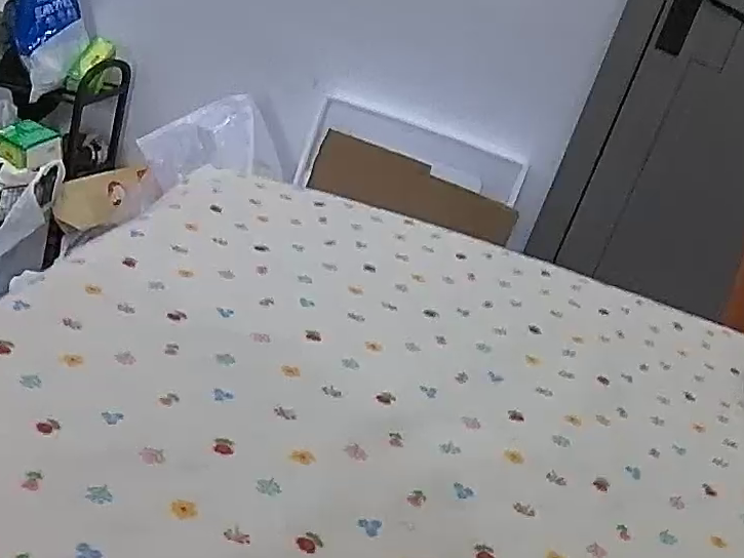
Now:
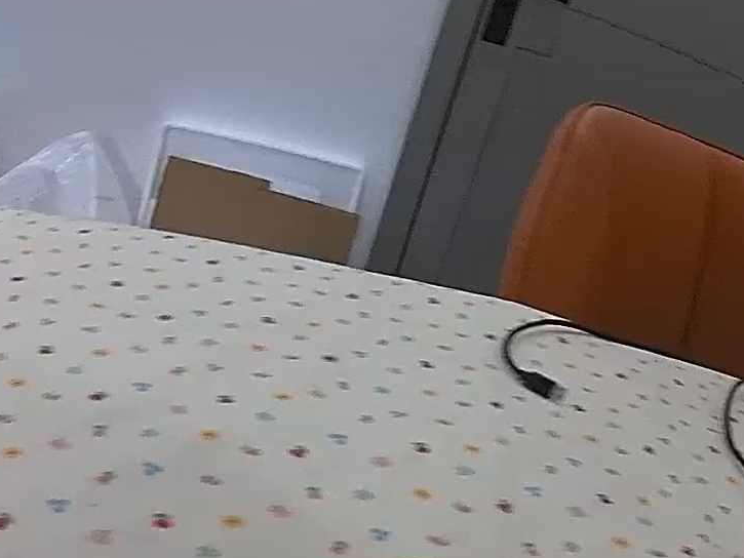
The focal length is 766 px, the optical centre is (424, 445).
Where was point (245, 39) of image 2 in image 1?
[417, 19]
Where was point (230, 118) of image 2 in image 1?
[394, 97]
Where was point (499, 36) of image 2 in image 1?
[673, 46]
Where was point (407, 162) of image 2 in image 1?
[571, 162]
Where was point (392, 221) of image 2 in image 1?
[549, 219]
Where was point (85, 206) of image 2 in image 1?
[241, 170]
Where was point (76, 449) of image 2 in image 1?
[375, 460]
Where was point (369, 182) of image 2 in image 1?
[531, 178]
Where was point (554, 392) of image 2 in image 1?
out of view
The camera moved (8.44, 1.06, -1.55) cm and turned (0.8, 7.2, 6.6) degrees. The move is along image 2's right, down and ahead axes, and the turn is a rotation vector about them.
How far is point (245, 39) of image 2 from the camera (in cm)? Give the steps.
In image 1: (417, 19)
Lens distortion: too large to triangulate
Depth ≈ 143.2 cm
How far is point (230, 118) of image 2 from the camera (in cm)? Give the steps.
In image 1: (394, 97)
Lens distortion: too large to triangulate
Depth ≈ 152.3 cm
